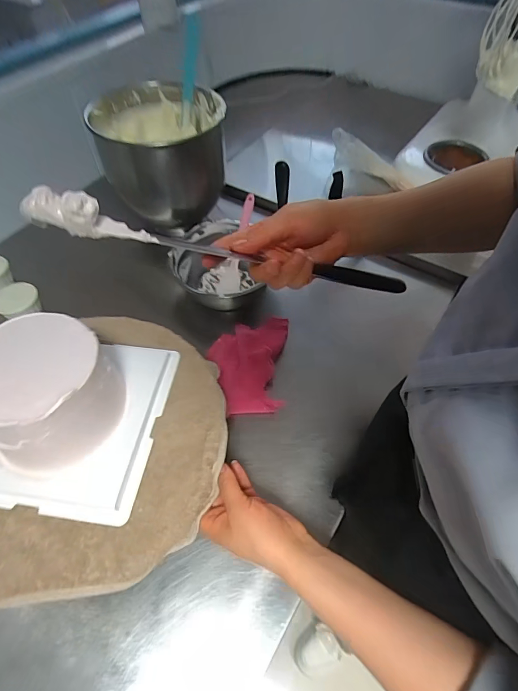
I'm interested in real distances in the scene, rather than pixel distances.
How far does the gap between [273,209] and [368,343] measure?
40.0 centimetres

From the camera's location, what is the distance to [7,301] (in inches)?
23.83

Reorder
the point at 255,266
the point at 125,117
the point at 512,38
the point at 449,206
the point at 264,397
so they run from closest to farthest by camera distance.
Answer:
the point at 255,266, the point at 449,206, the point at 264,397, the point at 512,38, the point at 125,117

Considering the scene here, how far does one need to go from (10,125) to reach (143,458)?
0.98m

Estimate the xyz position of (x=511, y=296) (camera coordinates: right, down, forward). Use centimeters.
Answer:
(14.4, -2.8, 22.1)

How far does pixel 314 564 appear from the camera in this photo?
12.18 inches

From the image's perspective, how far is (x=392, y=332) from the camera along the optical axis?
0.61 metres

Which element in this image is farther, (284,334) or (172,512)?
(284,334)

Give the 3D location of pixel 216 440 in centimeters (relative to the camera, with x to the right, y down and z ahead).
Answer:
(-4.1, 9.3, 37.8)

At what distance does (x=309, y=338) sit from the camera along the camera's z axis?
0.62 metres

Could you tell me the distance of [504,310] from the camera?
0.22 m

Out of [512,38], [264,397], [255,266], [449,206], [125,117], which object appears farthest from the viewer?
[125,117]

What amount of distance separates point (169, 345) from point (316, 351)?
0.820ft

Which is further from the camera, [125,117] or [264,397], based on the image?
[125,117]

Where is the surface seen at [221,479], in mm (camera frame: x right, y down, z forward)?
(-35, 124, 361)

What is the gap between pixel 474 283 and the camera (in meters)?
0.25

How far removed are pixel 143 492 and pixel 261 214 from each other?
2.161 feet

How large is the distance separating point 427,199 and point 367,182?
584 millimetres

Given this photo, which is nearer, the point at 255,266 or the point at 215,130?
the point at 255,266

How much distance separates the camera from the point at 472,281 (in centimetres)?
25.1

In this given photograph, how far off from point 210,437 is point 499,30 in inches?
30.97

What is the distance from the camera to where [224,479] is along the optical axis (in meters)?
0.36

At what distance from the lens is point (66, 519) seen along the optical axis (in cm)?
34.5
